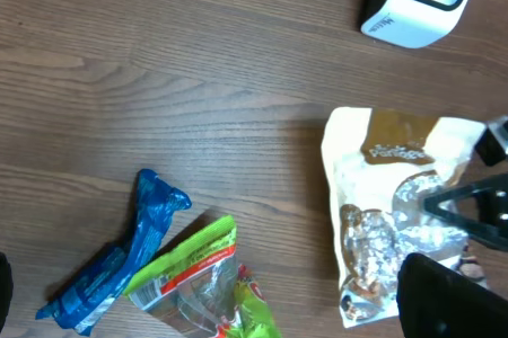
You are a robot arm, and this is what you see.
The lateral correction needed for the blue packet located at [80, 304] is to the left.
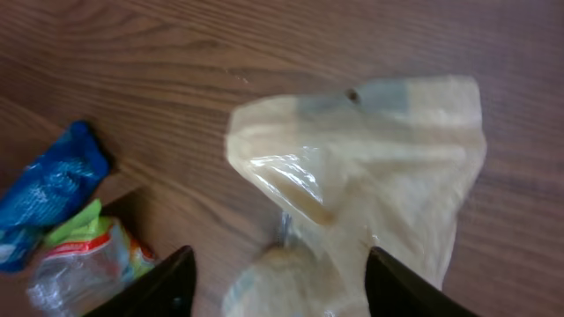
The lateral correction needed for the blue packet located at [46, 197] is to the left.
